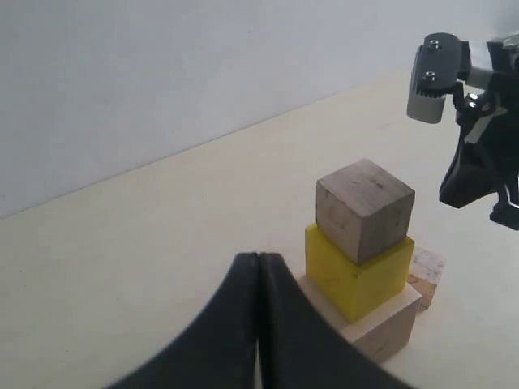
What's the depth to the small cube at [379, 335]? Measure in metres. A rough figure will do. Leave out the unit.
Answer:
0.34
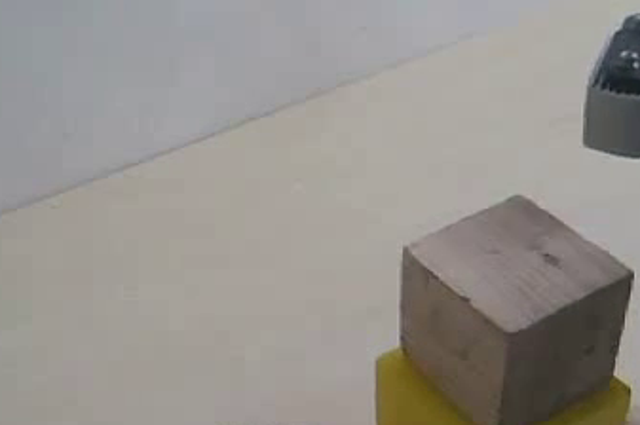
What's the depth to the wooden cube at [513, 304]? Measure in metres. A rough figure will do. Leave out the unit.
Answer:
0.27
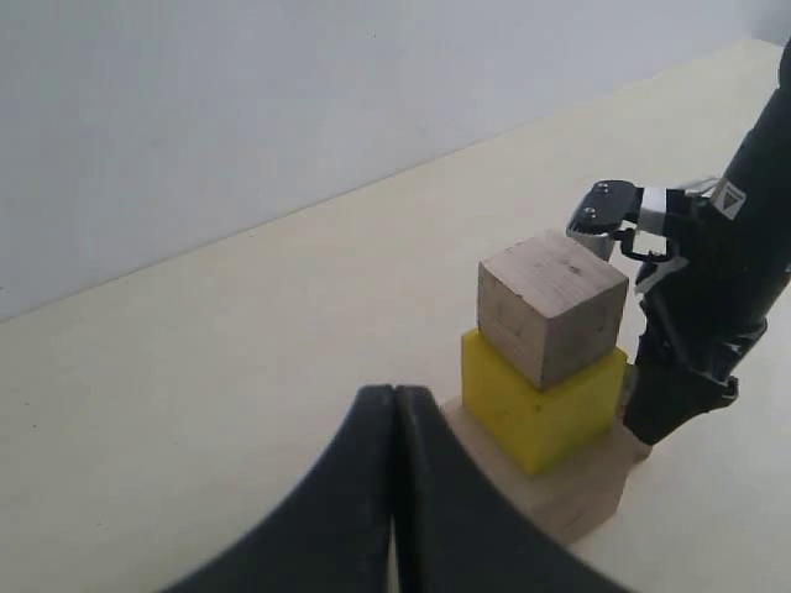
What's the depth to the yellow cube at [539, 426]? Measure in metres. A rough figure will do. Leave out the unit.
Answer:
0.30
